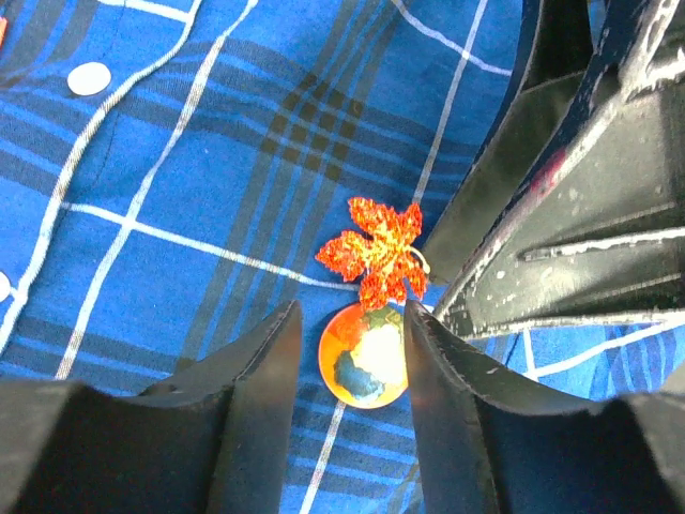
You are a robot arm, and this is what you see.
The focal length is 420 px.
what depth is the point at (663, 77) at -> Around 3.4in
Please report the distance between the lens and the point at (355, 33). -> Around 6.5in
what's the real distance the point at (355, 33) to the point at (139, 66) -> Around 3.2in
